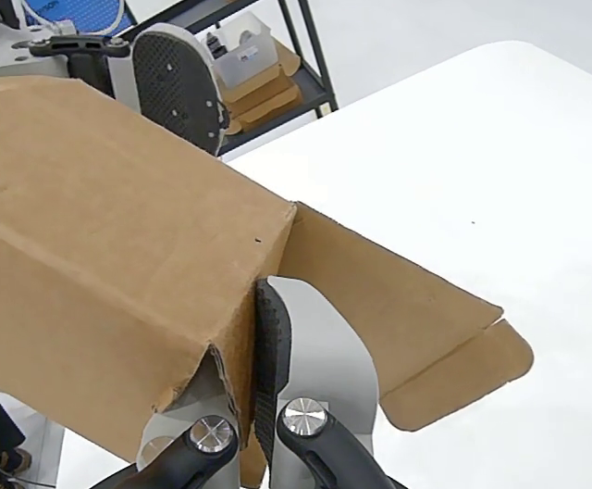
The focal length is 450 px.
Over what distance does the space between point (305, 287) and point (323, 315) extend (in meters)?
0.012

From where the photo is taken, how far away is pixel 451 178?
1.422 feet

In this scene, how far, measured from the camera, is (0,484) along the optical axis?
930 millimetres

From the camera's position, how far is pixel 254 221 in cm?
12.3

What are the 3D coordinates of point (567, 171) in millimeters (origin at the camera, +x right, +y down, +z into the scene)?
(229, -62, 386)

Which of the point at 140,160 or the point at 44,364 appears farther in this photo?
the point at 140,160

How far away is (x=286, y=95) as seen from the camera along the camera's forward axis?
1.168 m

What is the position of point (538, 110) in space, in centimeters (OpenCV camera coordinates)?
(23.9, -13.3, 45.6)

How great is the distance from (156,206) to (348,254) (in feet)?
0.203

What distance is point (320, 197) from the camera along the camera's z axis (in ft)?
1.593

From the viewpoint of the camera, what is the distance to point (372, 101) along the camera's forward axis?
0.588 metres

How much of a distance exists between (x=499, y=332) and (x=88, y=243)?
4.77 inches

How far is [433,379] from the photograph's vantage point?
0.149 m

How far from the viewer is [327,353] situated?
8.7 centimetres

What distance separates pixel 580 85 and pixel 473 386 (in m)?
0.438

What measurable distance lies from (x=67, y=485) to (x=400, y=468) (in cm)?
25.9

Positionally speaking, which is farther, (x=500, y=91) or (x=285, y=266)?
(x=500, y=91)

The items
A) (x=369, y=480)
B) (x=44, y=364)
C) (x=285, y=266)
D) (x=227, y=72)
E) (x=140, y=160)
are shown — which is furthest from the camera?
(x=227, y=72)

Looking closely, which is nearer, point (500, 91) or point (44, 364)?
point (44, 364)

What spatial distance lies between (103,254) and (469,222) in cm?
35.4

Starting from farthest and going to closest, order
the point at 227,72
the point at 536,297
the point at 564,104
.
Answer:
the point at 227,72, the point at 564,104, the point at 536,297

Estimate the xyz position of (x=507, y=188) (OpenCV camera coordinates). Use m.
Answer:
(0.183, -0.049, 0.398)

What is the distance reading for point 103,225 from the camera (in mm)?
89
